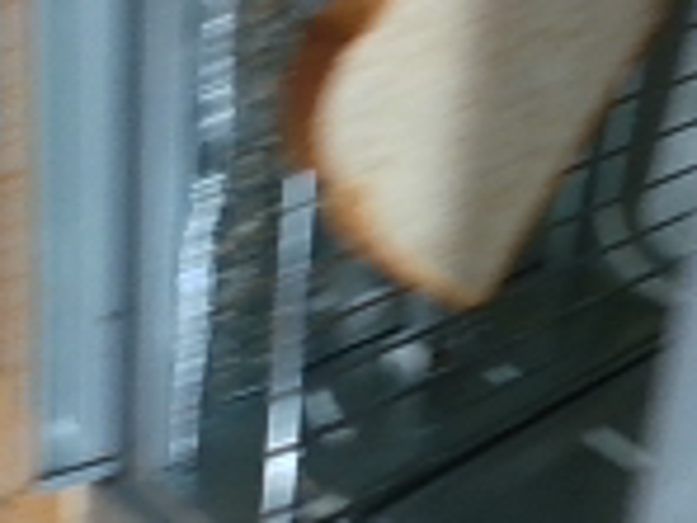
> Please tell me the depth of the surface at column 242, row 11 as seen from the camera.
approximately 35.3 cm
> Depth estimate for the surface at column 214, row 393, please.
approximately 43.1 cm
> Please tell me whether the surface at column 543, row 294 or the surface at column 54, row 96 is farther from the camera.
the surface at column 543, row 294
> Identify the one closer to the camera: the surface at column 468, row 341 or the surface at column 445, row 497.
the surface at column 445, row 497
